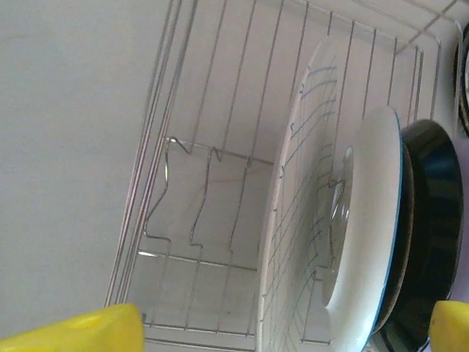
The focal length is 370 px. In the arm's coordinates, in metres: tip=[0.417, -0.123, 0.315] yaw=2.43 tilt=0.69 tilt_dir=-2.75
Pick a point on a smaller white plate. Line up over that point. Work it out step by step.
Smaller white plate: pixel (369, 231)
Spot straight below the gripper: (183, 263)
Offset right in the image ≈ 0.090 m
Offset up in the image ≈ 0.025 m
Image right, in the arm's axes = (cos(yaw), sin(yaw)) = (cos(2.43), sin(2.43)) = (-0.757, 0.653)
Image up, in the arm's axes = (-sin(yaw), cos(yaw)) = (-0.653, -0.757)
Move = offset right × image right + offset up × image up = 0.090 × (-0.757, 0.653) + 0.025 × (-0.653, -0.757) = (-0.084, 0.040) m
Goal = tip + move = (0.417, -0.123) + (-0.084, 0.040) = (0.333, -0.083) m
Length of the move = √((-0.084)² + 0.040²) = 0.093 m
Already lined up (within 0.02 m)? 0.093 ≥ 0.02, so no
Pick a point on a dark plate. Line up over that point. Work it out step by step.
Dark plate: pixel (436, 240)
Spot straight below the gripper: (183, 263)
Offset right in the image ≈ 0.136 m
Offset up in the image ≈ 0.020 m
Image right, in the arm's axes = (cos(yaw), sin(yaw)) = (cos(2.43), sin(2.43)) = (-0.757, 0.653)
Image up, in the arm's axes = (-sin(yaw), cos(yaw)) = (-0.653, -0.757)
Move = offset right × image right + offset up × image up = 0.136 × (-0.757, 0.653) + 0.020 × (-0.653, -0.757) = (-0.116, 0.074) m
Goal = tip + move = (0.417, -0.123) + (-0.116, 0.074) = (0.301, -0.049) m
Length of the move = √((-0.116)² + 0.074²) = 0.138 m
Already lined up (within 0.02 m)? 0.138 ≥ 0.02, so no
